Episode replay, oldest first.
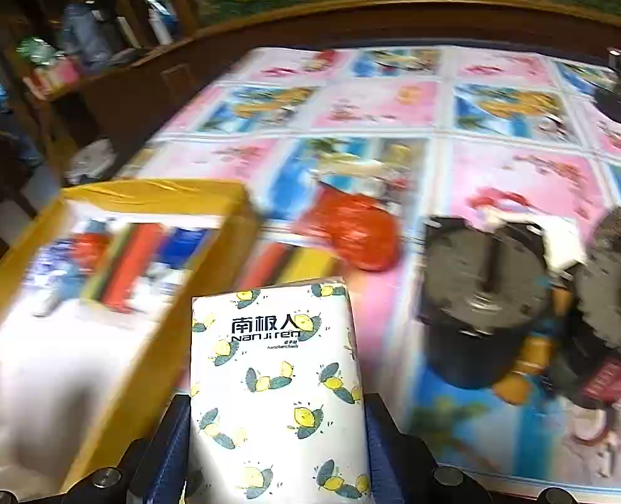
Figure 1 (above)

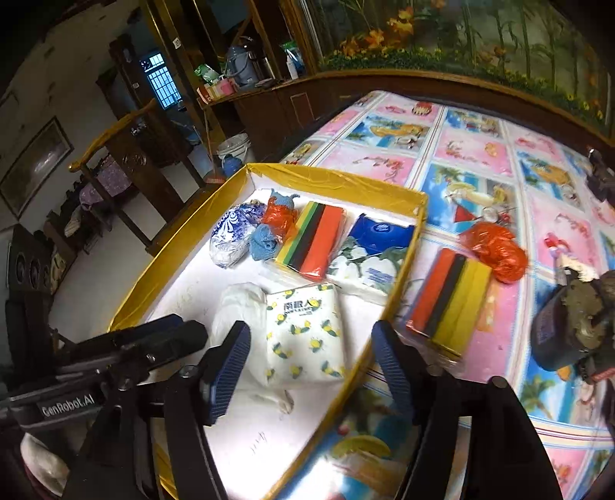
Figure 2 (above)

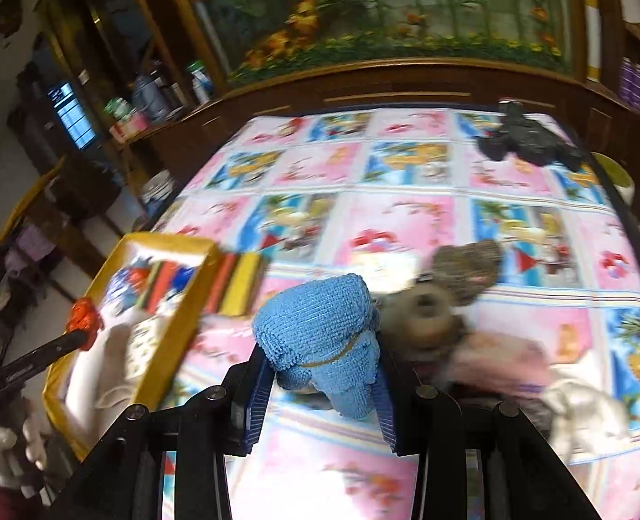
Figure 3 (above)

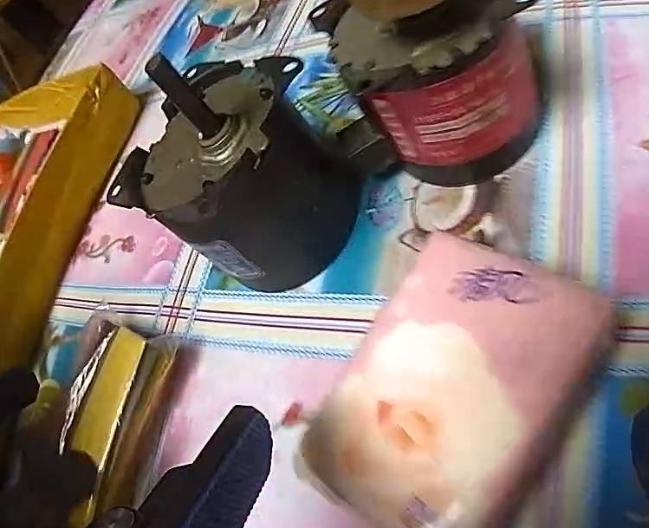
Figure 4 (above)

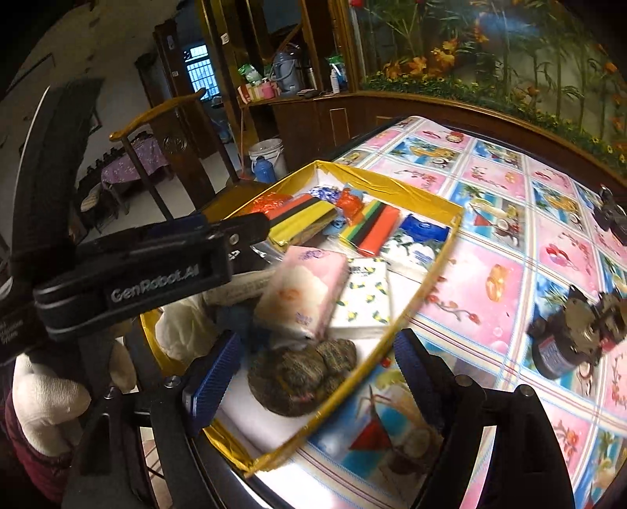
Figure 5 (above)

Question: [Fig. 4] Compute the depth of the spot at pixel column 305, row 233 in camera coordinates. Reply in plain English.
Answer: 16.9 centimeters, roughly.

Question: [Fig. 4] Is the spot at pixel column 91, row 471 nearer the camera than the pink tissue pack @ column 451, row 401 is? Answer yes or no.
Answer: No

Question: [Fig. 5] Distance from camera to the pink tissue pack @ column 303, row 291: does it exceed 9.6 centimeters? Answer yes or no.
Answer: Yes

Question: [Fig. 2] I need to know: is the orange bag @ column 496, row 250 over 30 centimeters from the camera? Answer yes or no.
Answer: No

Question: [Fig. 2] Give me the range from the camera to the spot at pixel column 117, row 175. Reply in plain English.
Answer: 232.8 centimeters, roughly.

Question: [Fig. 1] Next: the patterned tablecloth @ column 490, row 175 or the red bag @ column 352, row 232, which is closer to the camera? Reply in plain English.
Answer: Closer: the red bag

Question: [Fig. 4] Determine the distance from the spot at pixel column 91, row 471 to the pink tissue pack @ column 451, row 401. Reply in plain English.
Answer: I'd say 12.3 centimeters.

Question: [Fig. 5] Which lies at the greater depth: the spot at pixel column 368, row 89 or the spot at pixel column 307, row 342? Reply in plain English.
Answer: That's the spot at pixel column 368, row 89.

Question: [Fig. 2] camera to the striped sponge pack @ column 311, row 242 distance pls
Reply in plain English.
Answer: 20.9 centimeters, roughly.

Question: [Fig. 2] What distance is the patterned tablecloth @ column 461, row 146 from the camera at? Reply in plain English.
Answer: Around 28.7 centimeters.

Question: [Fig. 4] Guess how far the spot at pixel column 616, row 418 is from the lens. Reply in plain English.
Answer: 11.6 centimeters from the camera.

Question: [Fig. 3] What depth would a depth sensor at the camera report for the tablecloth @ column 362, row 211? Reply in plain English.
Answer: Close to 35.9 centimeters.

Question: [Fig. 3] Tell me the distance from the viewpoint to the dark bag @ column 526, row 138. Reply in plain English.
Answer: Close to 33.7 centimeters.

